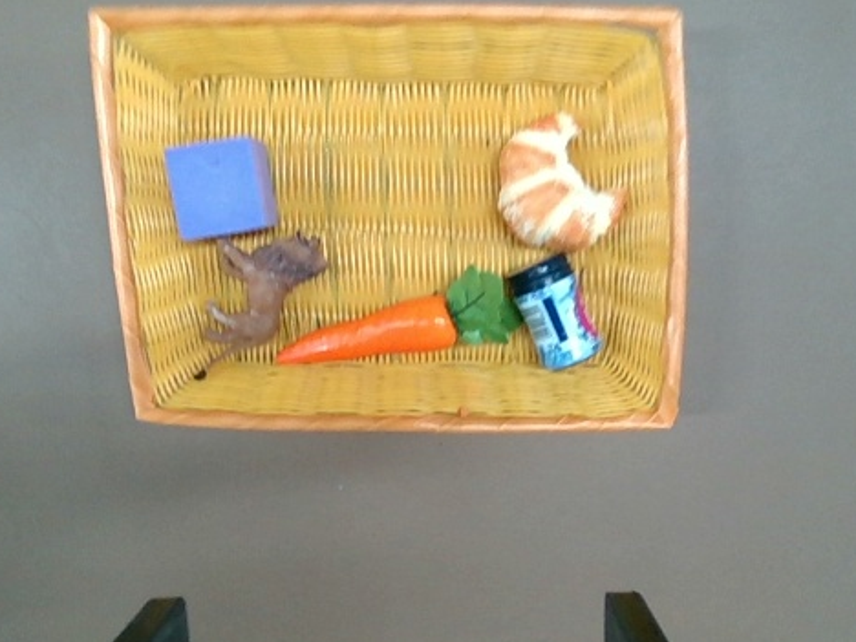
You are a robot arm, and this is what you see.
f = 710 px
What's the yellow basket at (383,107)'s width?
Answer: about 280 millimetres
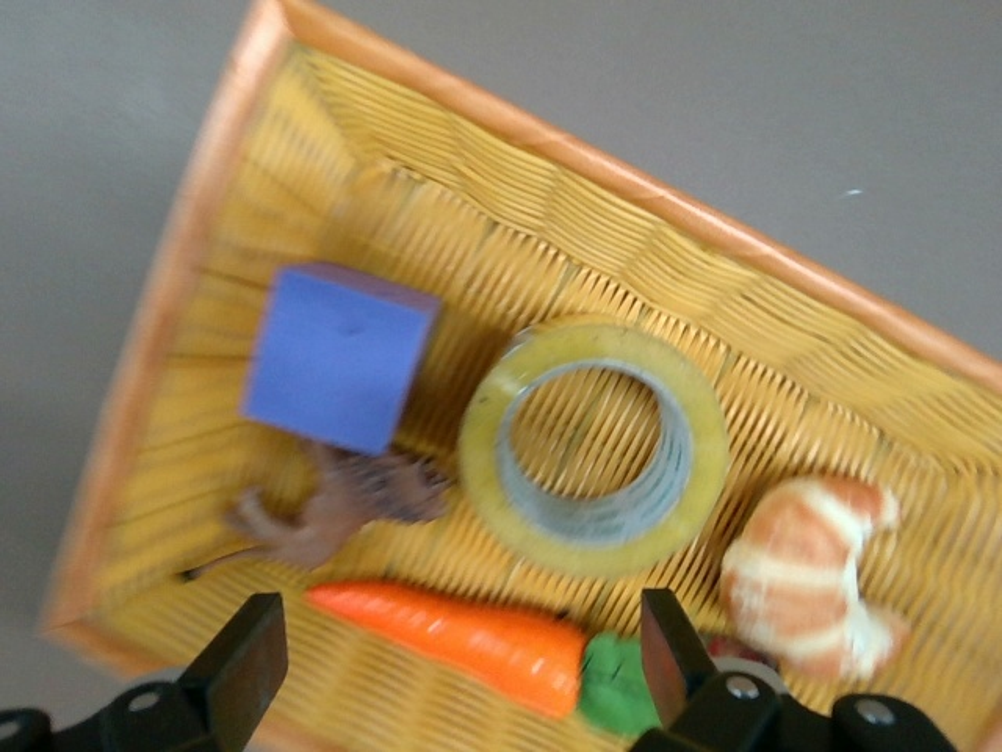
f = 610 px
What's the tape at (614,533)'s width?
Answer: about 109 millimetres
